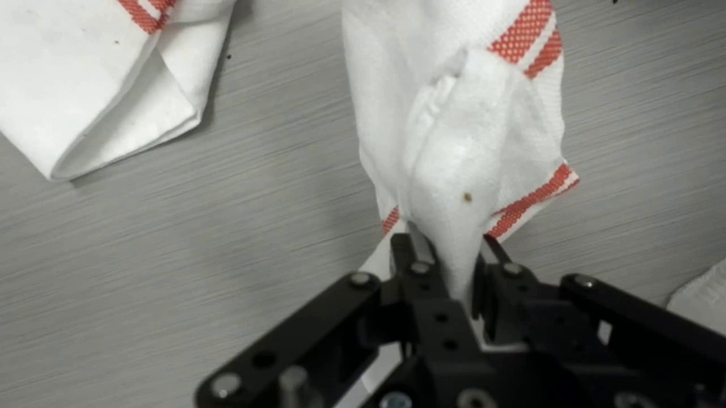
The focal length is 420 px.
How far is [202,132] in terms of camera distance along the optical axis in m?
0.27

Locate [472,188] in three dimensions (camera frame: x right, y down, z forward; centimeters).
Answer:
(3.6, -0.6, 13.7)

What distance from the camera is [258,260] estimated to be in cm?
29.7

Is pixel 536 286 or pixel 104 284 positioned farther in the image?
pixel 104 284

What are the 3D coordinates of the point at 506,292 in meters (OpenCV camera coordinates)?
(0.042, 0.026, 0.124)

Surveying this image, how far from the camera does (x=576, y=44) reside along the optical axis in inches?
9.57

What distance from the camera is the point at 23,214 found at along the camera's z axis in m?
0.29

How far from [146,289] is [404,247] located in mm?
239

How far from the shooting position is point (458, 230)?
0.14 metres

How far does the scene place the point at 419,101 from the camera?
139 millimetres

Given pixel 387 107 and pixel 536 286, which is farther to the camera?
pixel 387 107

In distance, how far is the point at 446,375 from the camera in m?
0.08

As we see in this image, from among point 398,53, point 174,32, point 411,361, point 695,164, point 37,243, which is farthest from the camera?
point 37,243

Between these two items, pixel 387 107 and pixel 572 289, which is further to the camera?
pixel 387 107

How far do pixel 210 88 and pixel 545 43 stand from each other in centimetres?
19.7

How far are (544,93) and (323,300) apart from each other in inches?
4.03

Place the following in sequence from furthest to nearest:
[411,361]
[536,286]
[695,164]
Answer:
1. [695,164]
2. [536,286]
3. [411,361]

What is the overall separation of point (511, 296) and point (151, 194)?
0.25m

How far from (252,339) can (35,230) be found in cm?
17.2

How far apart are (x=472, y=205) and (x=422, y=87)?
4.3cm

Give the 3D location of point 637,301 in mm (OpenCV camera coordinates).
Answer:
(77, 27, 117)

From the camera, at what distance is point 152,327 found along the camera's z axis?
31.9 centimetres

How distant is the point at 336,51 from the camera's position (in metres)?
0.25
